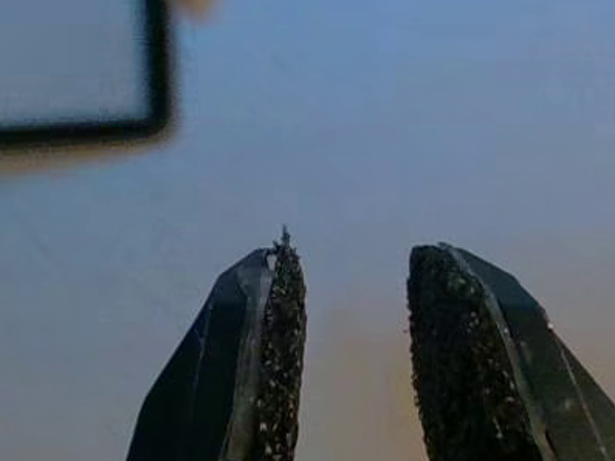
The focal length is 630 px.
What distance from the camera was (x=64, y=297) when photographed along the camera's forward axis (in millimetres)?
209

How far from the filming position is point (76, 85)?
17.1cm

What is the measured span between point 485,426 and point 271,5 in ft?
0.433

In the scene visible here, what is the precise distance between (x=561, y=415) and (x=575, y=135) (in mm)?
155

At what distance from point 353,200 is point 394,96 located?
3.6 cm

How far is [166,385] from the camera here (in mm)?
78

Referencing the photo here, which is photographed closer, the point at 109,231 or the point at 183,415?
the point at 183,415

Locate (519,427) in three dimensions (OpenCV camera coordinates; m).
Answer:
(0.023, 0.021, 0.071)

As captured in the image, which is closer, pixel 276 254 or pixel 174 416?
pixel 174 416

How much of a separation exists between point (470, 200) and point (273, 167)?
67 millimetres

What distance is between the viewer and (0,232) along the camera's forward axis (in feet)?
0.634

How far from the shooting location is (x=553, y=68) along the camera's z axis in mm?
193

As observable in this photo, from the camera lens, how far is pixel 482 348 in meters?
0.080

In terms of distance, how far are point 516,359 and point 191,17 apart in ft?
0.432

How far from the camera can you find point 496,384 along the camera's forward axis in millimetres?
76

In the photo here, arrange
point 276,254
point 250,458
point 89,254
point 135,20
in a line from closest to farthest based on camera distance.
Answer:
point 250,458 < point 276,254 < point 135,20 < point 89,254

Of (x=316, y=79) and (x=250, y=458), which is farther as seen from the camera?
(x=316, y=79)

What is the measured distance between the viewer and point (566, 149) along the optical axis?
8.17 inches

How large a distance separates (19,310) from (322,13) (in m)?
0.136

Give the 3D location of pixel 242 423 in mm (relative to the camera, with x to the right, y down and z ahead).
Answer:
(-7, 22, 72)

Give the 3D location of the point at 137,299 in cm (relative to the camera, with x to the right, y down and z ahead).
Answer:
(-5.7, 2.3, 21.3)

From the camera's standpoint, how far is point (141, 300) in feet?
0.702

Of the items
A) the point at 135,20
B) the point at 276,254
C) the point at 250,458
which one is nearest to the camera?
the point at 250,458
